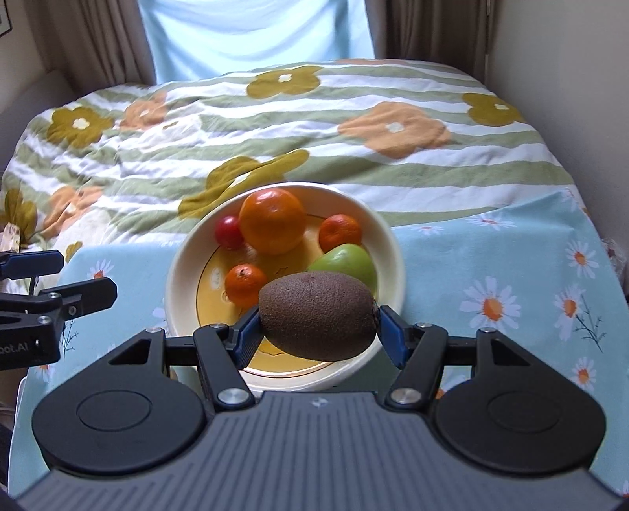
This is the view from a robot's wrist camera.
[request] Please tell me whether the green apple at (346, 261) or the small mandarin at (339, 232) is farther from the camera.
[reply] That's the small mandarin.
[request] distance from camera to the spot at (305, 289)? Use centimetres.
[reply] The spot at (305, 289) sits about 12.5 centimetres away.
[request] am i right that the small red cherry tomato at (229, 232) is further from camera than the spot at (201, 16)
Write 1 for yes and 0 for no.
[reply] 0
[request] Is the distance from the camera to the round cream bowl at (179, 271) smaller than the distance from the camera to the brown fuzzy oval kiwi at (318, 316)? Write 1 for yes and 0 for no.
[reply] 0
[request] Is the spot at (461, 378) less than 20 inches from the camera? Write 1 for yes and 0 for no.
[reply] 1
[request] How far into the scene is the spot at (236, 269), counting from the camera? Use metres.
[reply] Looks like 0.233 metres.
